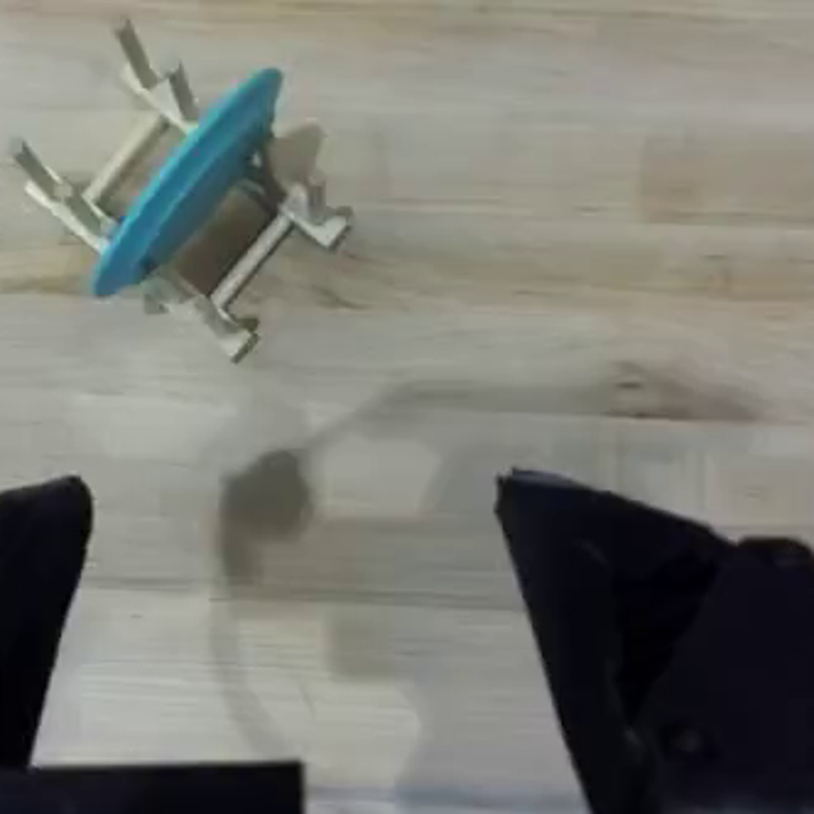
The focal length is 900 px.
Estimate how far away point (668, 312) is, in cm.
41.1
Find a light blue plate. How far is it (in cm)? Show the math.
Pixel: (204, 170)
Edges: (105, 295), (279, 74)
Apparent size = sqrt((279 - 105)**2 + (295 - 74)**2) = 281 px
True size ~ 10.5 cm
Depth = focal length * true size / apparent size = 900 * 10.5 / 281 = 33.6 cm
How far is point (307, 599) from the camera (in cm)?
41.1
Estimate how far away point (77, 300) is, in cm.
42.4
